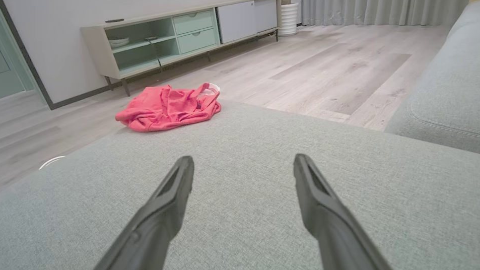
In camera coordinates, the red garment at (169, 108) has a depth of forty-nine centimetres.
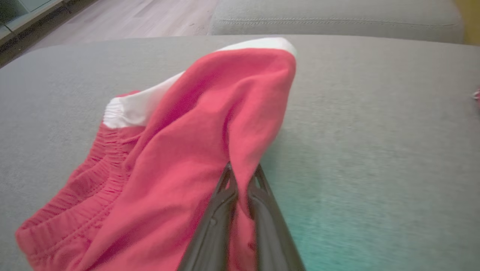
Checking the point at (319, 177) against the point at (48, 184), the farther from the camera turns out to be the point at (48, 184).
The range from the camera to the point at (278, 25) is thirty-eight centimetres.
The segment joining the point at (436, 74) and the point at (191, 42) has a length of thirty centimetres.
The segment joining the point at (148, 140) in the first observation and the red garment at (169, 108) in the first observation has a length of nine centimetres.
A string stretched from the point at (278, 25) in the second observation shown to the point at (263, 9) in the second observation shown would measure five centimetres.
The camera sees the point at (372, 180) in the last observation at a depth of thirteen centimetres.
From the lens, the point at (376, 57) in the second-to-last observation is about one hundred ninety-one centimetres away.
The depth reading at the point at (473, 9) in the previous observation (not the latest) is one hundred thirty-nine centimetres.
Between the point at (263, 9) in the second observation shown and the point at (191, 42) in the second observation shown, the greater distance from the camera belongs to the point at (263, 9) in the second observation shown.
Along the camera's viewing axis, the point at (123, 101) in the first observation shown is one hundred seventy-seven centimetres out.
